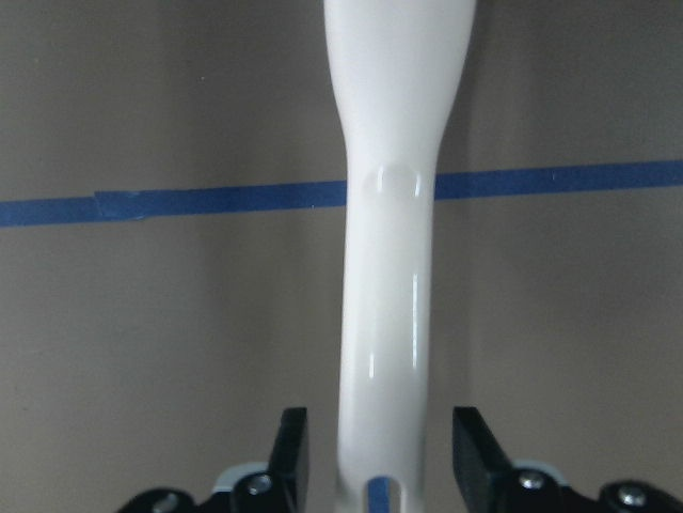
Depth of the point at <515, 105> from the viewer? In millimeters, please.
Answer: 179 millimeters
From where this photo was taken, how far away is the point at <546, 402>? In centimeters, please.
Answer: 21.8 centimeters
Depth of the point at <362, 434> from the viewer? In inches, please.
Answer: 5.2 inches
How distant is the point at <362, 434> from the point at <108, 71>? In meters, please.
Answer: 0.147 meters
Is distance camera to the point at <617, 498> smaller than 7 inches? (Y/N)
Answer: Y
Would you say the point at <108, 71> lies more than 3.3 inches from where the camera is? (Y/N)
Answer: Y
